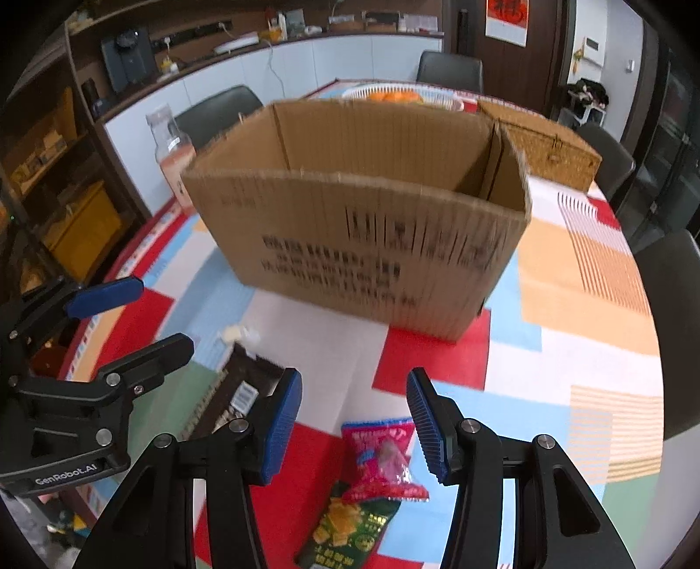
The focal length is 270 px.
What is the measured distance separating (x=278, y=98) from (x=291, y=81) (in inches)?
8.08

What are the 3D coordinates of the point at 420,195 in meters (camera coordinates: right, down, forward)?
(0.031, -0.049, 0.116)

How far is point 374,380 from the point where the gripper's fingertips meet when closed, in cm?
10.1

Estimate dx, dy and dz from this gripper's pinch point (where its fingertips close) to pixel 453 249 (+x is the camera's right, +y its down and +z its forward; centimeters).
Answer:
(5.3, -6.5, 0.8)

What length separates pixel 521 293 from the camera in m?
0.260

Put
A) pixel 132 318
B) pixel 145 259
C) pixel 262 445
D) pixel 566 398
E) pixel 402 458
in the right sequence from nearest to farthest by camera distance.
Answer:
pixel 262 445 < pixel 402 458 < pixel 566 398 < pixel 132 318 < pixel 145 259

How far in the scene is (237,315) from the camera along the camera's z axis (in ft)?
0.879

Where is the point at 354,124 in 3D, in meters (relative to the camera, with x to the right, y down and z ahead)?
(0.001, -0.177, 0.229)

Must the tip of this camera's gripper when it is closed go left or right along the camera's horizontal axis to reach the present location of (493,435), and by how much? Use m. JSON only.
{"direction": "right", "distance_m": 0.042}

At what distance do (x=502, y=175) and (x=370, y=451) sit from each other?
0.228 metres

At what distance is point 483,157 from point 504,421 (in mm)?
242

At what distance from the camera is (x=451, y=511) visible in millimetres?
156

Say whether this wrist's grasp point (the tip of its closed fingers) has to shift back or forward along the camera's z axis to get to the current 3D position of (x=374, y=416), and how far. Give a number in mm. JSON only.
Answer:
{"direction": "forward", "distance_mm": 78}

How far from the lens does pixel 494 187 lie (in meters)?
0.194

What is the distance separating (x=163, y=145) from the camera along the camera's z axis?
275mm

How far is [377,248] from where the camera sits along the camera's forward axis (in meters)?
0.160

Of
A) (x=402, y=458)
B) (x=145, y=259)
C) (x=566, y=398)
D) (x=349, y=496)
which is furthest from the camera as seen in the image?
(x=145, y=259)

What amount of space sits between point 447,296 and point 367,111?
18.9 cm

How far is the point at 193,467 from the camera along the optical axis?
61mm

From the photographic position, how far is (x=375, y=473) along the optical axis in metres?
0.152

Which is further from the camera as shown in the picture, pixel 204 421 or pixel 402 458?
pixel 204 421

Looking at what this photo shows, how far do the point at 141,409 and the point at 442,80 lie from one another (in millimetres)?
1817

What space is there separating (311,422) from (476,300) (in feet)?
0.523

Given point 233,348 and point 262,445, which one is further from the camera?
point 233,348

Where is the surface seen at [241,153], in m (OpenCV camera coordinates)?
(-0.108, -0.143, 0.216)

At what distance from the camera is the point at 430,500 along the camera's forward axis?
0.164 meters
